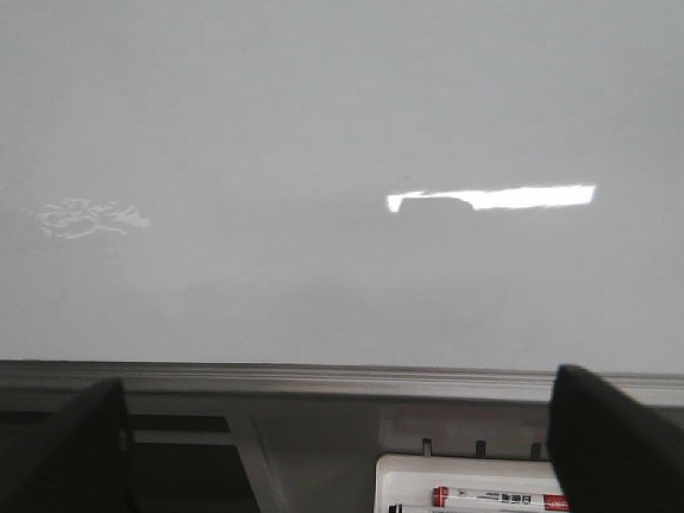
Quick one: lateral offset from the jaws to the marker at (445, 496) (inches)? Tell me briefly.
About 3.1 inches right, I think.
What distance along the pointing axis separates the jaws from the marker at (445, 496) (inches)? Tell me briefly.
9.7 inches ahead.
